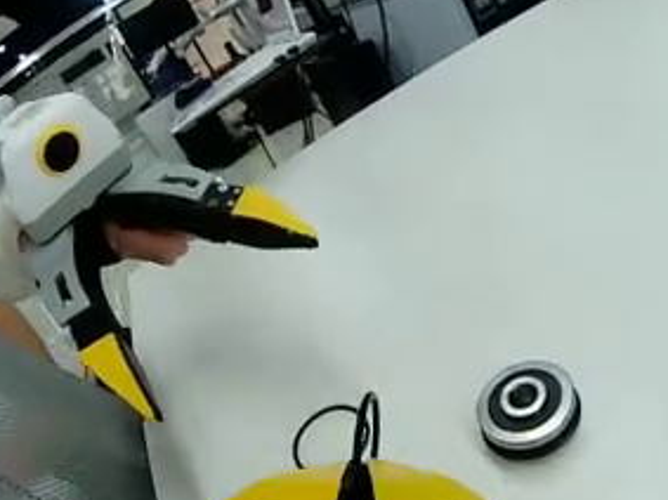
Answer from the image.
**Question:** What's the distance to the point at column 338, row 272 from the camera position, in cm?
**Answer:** 36.7 centimeters.

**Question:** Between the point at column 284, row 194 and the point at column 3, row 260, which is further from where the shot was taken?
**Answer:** The point at column 284, row 194.

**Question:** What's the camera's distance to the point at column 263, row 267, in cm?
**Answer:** 43.2 centimeters.

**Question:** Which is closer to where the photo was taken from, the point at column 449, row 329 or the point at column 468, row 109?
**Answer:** The point at column 449, row 329.

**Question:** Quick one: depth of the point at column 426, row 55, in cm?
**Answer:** 236.6 centimeters.

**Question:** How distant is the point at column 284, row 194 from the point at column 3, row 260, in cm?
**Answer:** 32.2 centimeters.

